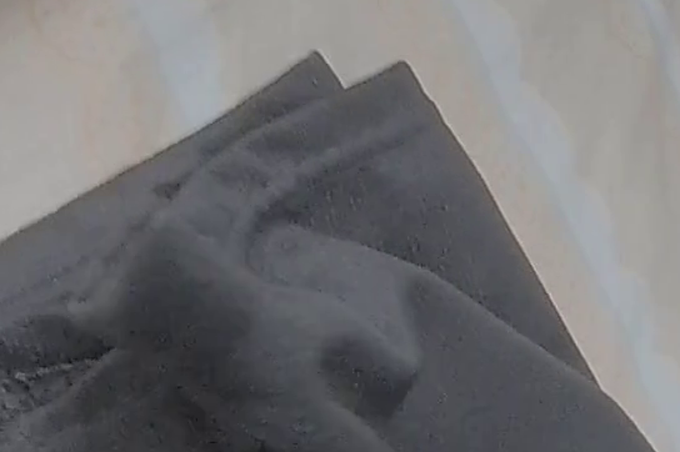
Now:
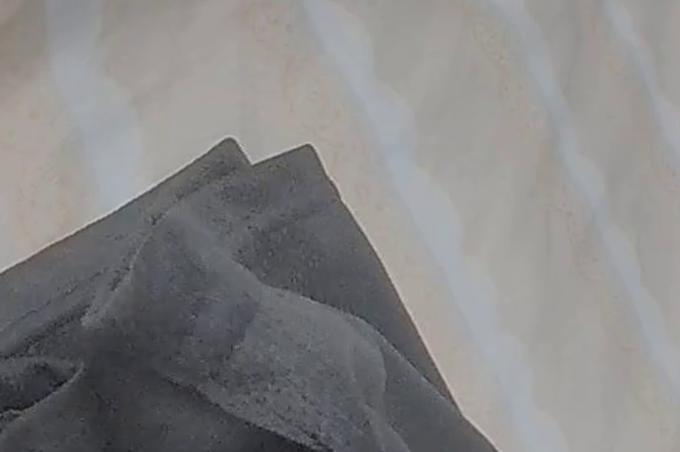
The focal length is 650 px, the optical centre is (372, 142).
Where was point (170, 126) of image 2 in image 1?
[255, 35]
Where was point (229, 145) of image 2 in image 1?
[315, 60]
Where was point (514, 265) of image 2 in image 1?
[630, 192]
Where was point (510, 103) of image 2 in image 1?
[615, 17]
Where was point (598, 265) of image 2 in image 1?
out of view
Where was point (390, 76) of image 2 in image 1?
out of view
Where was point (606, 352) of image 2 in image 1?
out of view
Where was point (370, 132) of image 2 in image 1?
[473, 44]
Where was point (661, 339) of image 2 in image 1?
out of view
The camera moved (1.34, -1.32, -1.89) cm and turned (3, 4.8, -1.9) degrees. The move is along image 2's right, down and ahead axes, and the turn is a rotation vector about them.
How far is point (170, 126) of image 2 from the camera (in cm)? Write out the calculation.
Match in image 1: (255, 35)
Lens distortion: small
Without the rotation = (255, 35) rotated by (-3, -4.8, 1.9) degrees = (202, 63)
Shift in y = 63 - 126 = -63 px
Pixels from centre = 63 - 142 = -79 px
Depth = (focal length * move down - pixels from centre * move ahead) / shift = (650 * (-1.32) - (-79) * (-1.89)) / (-63) = (-858 - 149.31) / (-63) = -1007.31 / (-63) = 16.0 cm
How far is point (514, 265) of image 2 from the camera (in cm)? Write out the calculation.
Match in image 1: (630, 192)
Lens distortion: too large to triangulate
Estimated depth ~ 20.5 cm
